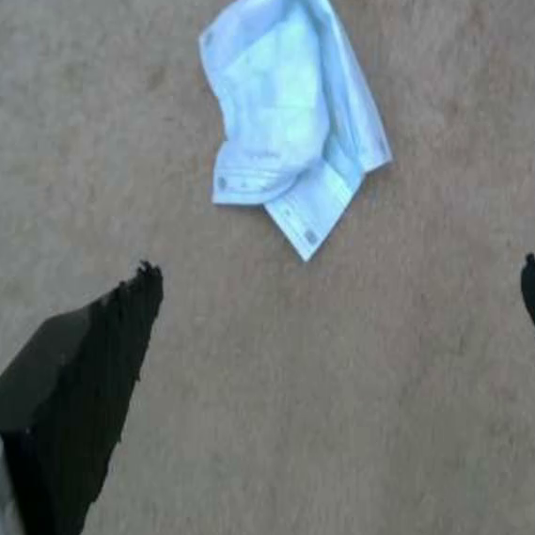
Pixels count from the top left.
**Question:** Looking at the picture, what's the actual width of the blue mask @ [290, 117]? [centimeters] Roughly is fine.
**Answer:** roughly 10 cm

